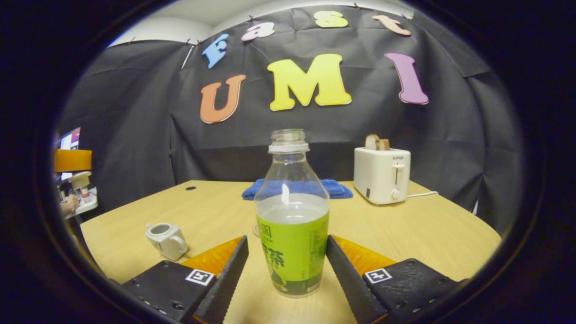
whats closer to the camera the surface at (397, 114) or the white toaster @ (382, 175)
the white toaster @ (382, 175)
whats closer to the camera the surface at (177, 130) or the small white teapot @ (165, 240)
the small white teapot @ (165, 240)
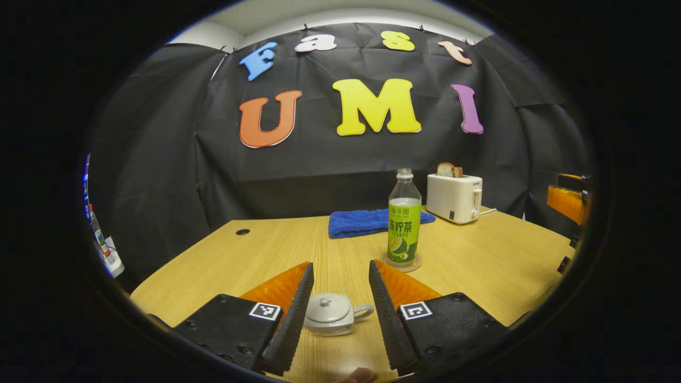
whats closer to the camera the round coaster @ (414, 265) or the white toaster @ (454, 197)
the round coaster
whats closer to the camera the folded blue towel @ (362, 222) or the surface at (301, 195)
the folded blue towel @ (362, 222)
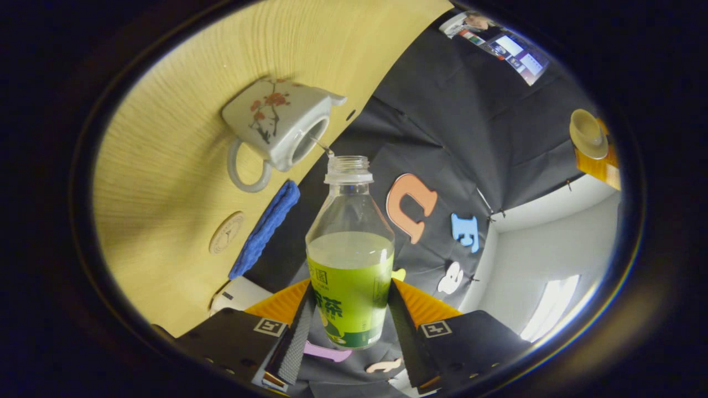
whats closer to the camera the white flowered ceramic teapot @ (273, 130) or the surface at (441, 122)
the white flowered ceramic teapot @ (273, 130)
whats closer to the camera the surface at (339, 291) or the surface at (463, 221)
the surface at (339, 291)
